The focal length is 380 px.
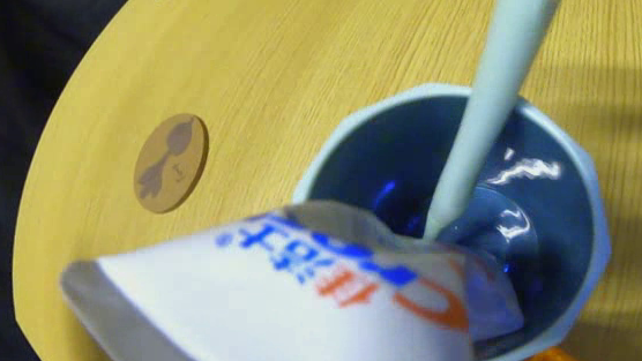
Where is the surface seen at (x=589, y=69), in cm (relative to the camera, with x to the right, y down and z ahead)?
(14.7, -7.6, 16.2)

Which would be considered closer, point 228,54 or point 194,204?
point 194,204

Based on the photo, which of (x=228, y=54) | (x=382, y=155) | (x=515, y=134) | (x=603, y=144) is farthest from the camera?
(x=228, y=54)

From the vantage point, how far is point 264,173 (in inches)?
9.11

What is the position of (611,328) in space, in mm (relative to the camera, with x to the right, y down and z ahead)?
(124, 81, 118)

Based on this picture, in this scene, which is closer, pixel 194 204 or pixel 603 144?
pixel 603 144

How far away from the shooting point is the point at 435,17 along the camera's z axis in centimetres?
22.2

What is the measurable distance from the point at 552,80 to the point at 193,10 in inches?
15.12

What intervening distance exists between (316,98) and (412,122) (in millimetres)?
141

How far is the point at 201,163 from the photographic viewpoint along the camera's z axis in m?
0.258

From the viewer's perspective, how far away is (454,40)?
0.208 meters

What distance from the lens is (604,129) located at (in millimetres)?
148

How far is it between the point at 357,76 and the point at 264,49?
97 millimetres

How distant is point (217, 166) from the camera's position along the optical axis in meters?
0.253

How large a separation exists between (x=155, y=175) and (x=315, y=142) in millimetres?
148

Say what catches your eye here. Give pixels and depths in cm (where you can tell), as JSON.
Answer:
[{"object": "toothpaste", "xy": [307, 354]}, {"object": "coaster", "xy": [170, 162], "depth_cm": 27.6}, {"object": "toothbrush", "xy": [515, 32]}, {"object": "cup", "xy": [590, 217], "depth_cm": 6.8}]

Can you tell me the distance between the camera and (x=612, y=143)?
0.473ft

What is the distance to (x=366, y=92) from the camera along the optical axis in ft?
0.722
